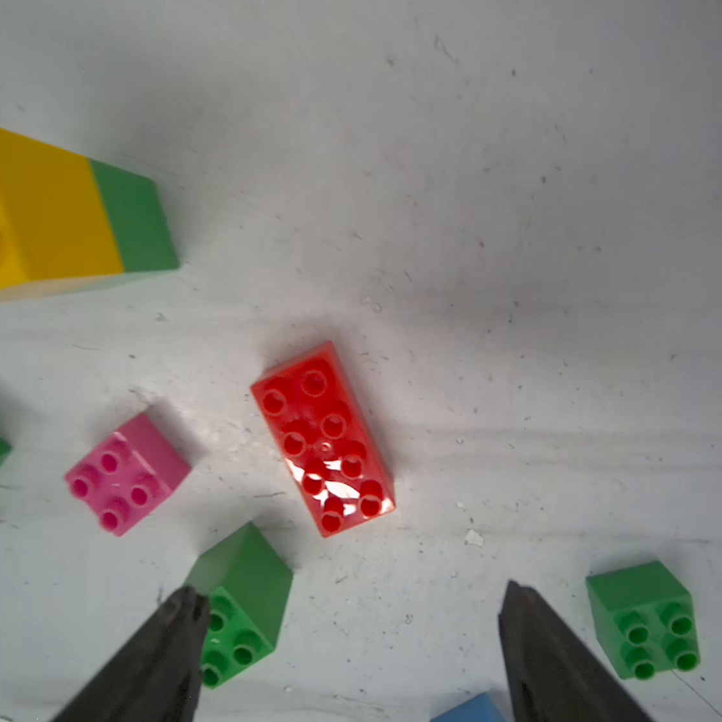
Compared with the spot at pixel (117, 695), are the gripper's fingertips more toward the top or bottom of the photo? top
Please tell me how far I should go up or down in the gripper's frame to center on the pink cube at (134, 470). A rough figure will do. down by 21 mm
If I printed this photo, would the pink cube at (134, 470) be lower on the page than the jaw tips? no
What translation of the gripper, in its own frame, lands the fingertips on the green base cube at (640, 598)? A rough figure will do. right by 111 mm, down by 66 mm, forward by 53 mm
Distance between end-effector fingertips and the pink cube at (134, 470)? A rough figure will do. 114 mm
